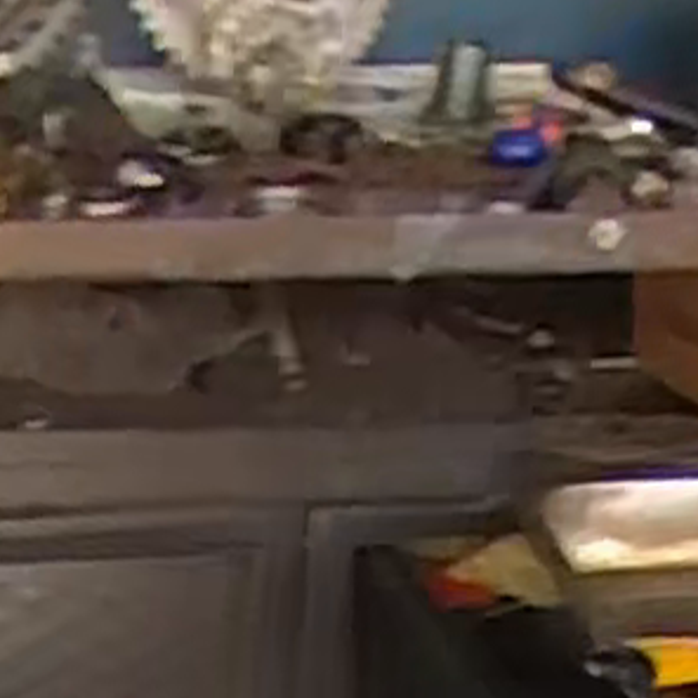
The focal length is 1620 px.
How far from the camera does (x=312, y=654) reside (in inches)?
30.21

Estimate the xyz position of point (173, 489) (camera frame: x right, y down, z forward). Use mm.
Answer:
(-75, 60, 692)

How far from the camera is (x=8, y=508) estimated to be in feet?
2.227

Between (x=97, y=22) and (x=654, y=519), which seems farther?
(x=97, y=22)

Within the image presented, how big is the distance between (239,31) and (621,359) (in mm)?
285

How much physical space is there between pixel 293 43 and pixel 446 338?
229 mm

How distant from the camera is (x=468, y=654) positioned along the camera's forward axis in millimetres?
786

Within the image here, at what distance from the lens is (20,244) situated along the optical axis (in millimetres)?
614

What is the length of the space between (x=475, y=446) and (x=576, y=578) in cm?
9.0

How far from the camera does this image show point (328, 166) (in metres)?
0.821

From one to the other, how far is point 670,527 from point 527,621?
0.296 feet

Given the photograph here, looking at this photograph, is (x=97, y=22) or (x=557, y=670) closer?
(x=557, y=670)

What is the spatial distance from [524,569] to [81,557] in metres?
0.262

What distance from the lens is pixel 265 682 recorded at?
76.3cm

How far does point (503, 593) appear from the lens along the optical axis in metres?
0.861

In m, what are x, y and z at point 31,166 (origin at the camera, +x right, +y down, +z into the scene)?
(-0.145, -0.083, 0.747)

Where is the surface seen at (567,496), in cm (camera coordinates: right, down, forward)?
(10.0, 6.9, 75.7)

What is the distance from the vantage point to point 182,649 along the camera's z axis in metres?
0.738

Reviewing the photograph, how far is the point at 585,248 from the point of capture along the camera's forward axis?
2.256 feet
